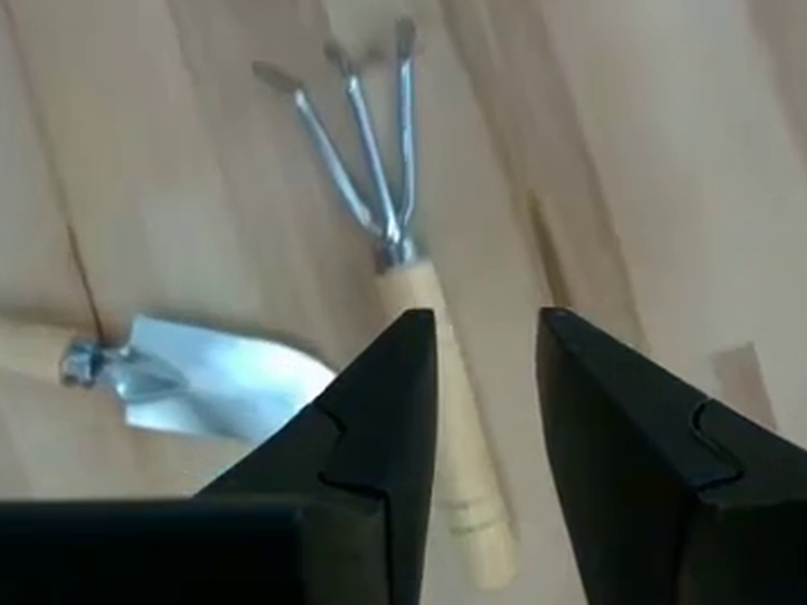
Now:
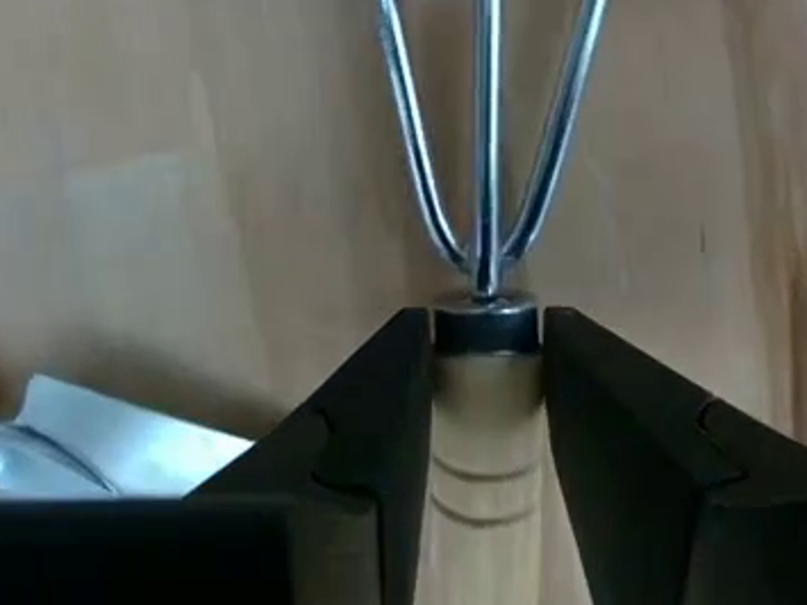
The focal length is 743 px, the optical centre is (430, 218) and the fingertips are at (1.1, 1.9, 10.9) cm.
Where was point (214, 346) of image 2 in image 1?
[232, 293]
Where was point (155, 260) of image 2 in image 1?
[197, 248]
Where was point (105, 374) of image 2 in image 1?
[173, 313]
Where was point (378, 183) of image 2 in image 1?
[312, 193]
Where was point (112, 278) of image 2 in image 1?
[174, 261]
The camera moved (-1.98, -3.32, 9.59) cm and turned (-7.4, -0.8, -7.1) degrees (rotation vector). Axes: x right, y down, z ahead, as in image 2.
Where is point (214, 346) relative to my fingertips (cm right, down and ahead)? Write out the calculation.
In image 1: (232, 293)
Lens distortion: small
With the camera's turn undone = (232, 293) rotated by (7.4, 0.8, 7.1) degrees = (242, 173)
Parallax in y = 173 − 346 = -173 px
Pixels from centre = 173 − 218 = -45 px
Depth = (focal length × move down − pixels from centre × move ahead) / parallax = (743 × (-3.32) − (-45) × 9.59) / (-173) = (-2466.76 − (-431.55)) / (-173) = -2035.21 / (-173) = 11.8 cm
Right of the camera = (x − centre x) × depth / focal length = (214 − 430) × 11.8 / 743 = -3.4 cm
Down from the camera = (y − centre y) × depth / focal length = (346 − 218) × 11.8 / 743 = 2.0 cm
Offset = (right, down, depth) − fingertips = (-3.4, 2.0, 11.8) − (1.1, 1.9, 10.9) = (-4.5, 0.1, 0.9) cm
Would the fingertips close on that exact spot? maybe
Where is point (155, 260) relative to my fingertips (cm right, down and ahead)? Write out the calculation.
In image 1: (197, 248)
Lens distortion: small
With the camera's turn undone = (197, 248) rotated by (7.4, 0.8, 7.1) degrees = (211, 124)
Parallax in y = 124 − 260 = -136 px
Pixels from centre = 124 − 218 = -94 px
Depth = (focal length × move down − pixels from centre × move ahead) / parallax = (743 × (-3.32) − (-94) × 9.59) / (-136) = (-2466.76 − (-901.46)) / (-136) = -1565.3 / (-136) = 11.5 cm
Right of the camera = (x − centre x) × depth / focal length = (155 − 430) × 11.5 / 743 = -4.3 cm
Down from the camera = (y − centre y) × depth / focal length = (260 − 218) × 11.5 / 743 = 0.7 cm
Offset = (right, down, depth) − fingertips = (-4.3, 0.7, 11.5) − (1.1, 1.9, 10.9) = (-5.4, -1.2, 0.6) cm
Would the fingertips close on that exact spot? no
